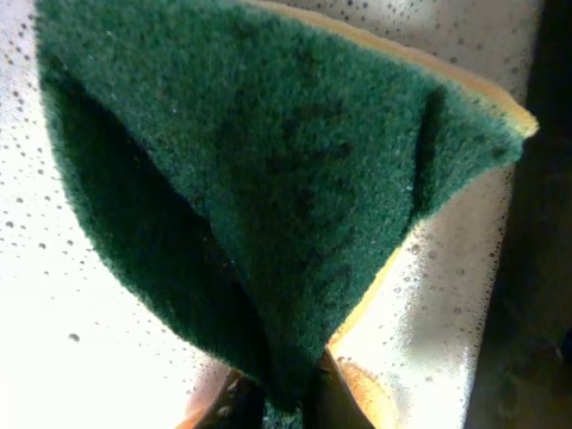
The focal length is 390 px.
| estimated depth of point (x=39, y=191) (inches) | 3 |
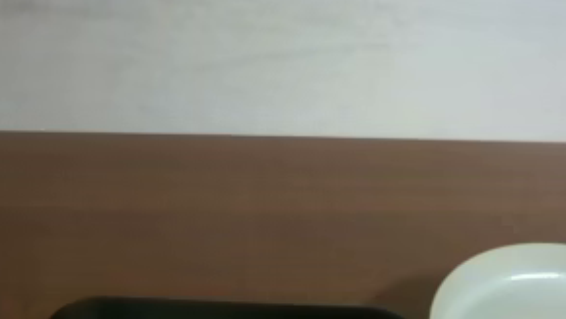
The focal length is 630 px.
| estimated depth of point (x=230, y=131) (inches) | 25 |
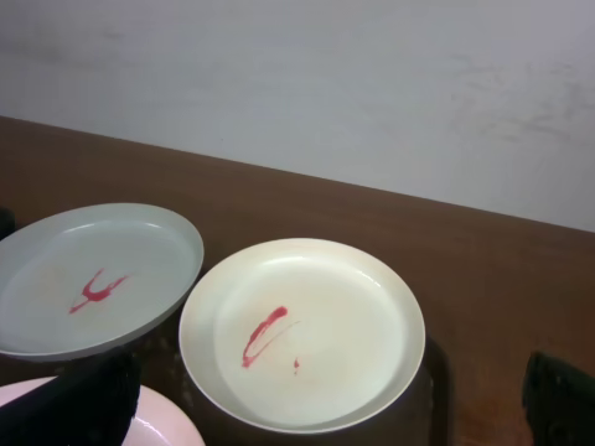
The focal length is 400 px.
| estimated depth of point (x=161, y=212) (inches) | 17 |
